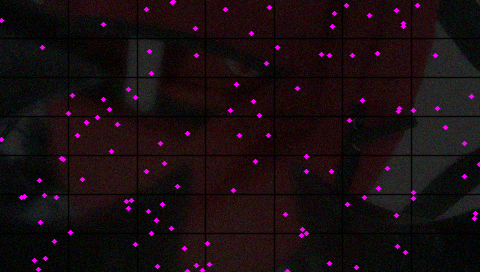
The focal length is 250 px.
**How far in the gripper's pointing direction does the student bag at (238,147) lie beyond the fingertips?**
4.1 centimeters

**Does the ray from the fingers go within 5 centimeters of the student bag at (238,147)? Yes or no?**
yes

